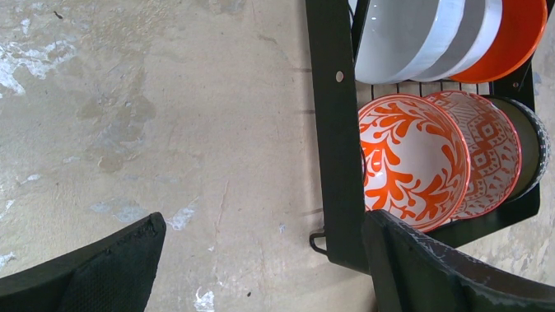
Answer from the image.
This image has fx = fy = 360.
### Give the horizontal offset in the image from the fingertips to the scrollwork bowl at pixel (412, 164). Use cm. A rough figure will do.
12cm to the right

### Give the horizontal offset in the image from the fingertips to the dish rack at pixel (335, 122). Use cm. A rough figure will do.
4cm to the right

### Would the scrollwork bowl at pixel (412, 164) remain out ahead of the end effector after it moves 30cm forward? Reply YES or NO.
NO

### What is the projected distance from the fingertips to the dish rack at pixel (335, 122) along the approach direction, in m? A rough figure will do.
About 0.13m

